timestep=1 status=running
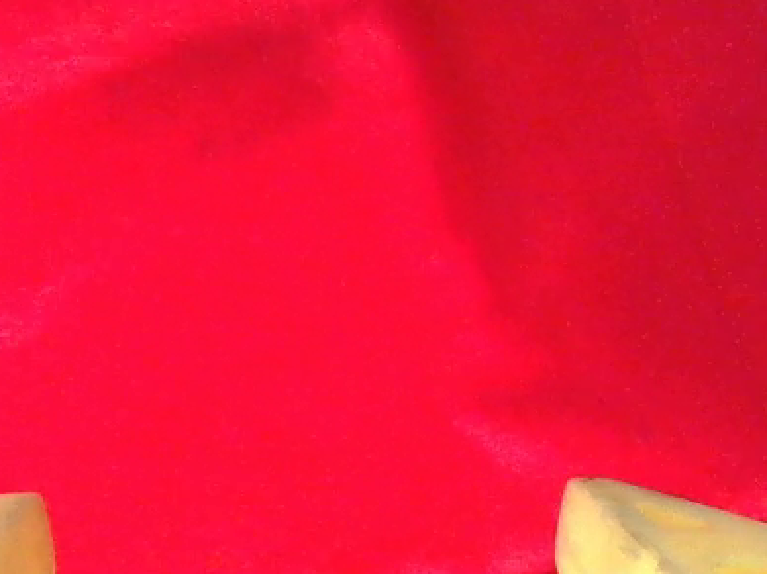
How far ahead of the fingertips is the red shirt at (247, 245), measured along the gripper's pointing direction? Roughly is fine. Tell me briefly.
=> Something like 5 centimeters.
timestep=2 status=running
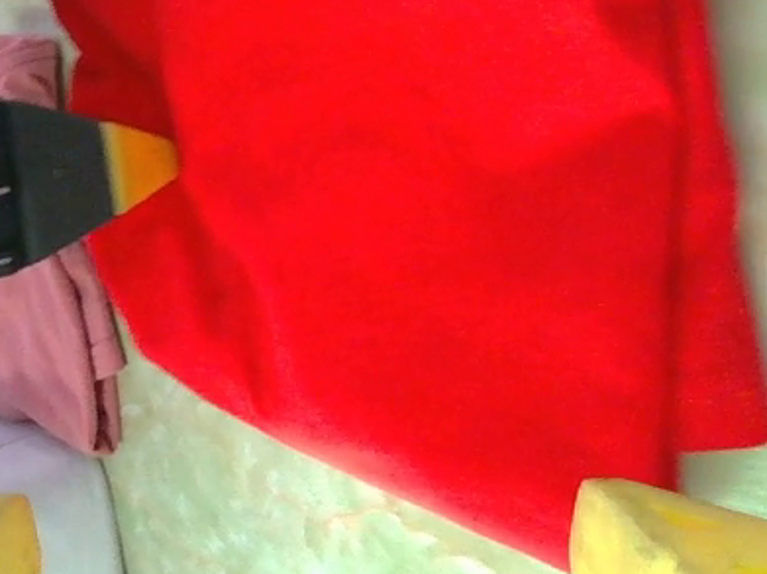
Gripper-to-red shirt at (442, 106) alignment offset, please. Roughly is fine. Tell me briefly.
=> Just 4 centimeters right and 2 centimeters up.
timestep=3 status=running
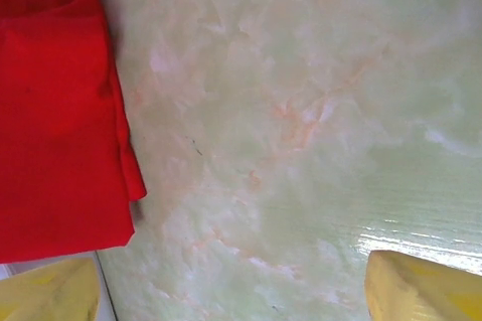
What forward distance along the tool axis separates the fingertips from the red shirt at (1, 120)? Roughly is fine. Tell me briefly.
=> 18 centimeters from the fingertips.
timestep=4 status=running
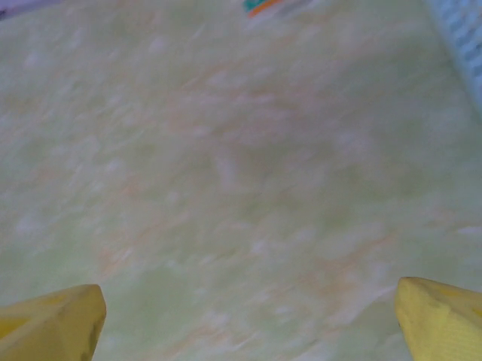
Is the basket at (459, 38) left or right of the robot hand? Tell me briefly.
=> Looks like right.
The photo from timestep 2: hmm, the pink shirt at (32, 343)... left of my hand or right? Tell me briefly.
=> Left, I think.
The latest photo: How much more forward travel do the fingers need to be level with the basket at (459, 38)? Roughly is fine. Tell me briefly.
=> I'd say 20 centimeters.
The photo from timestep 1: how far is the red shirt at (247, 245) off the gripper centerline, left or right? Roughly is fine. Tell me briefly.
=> Close to 1 centimeter left.
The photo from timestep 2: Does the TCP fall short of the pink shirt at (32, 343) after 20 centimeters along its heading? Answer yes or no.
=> yes
